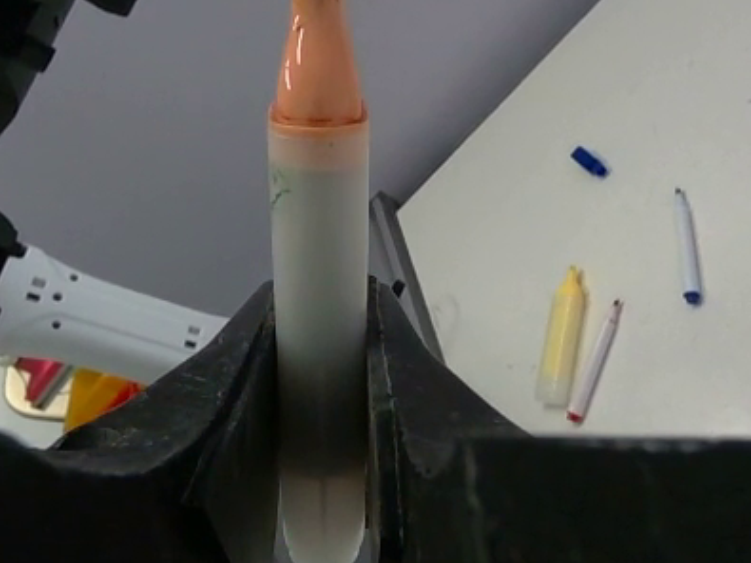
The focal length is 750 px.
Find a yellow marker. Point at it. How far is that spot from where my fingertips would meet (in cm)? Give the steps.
Where the fingertips would meet: at (325, 298), depth ≈ 14.9 cm
Yellow marker: at (563, 328), depth ≈ 53.3 cm
Ahead = object depth - fingertip depth = 53.3 - 14.9 = 38.4 cm
Right of the fingertips ≈ 15.6 cm
Down from the fingertips ≈ 6.9 cm
Total distance = √(ahead² + right² + down²) = √(38.4² + 15.6² + 6.9²) = 42.0 cm
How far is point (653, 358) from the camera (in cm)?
47.4
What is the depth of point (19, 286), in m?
0.47
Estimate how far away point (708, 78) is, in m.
0.54
